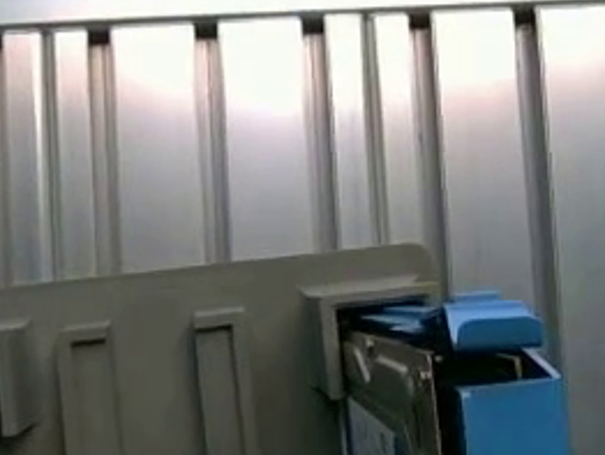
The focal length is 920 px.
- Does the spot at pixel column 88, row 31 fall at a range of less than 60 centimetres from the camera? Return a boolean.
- true
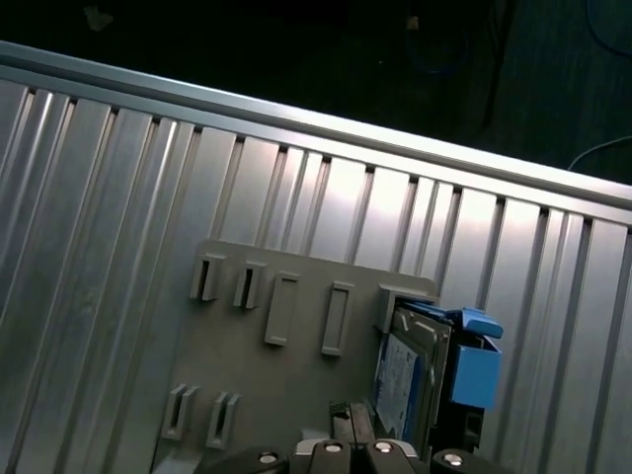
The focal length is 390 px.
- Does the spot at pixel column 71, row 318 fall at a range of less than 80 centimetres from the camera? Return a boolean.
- true
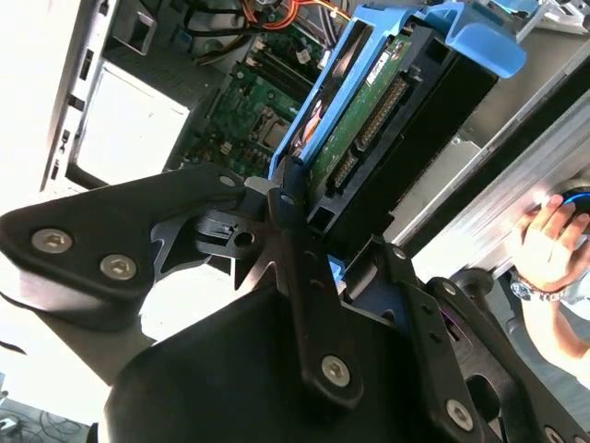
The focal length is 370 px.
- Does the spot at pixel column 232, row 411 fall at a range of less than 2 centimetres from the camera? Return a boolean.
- false
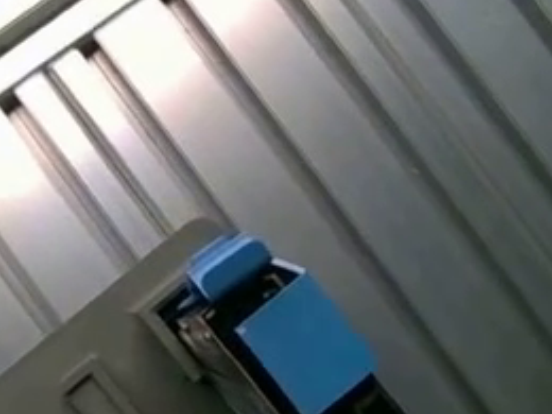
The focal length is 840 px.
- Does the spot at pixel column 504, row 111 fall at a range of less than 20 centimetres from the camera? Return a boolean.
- false
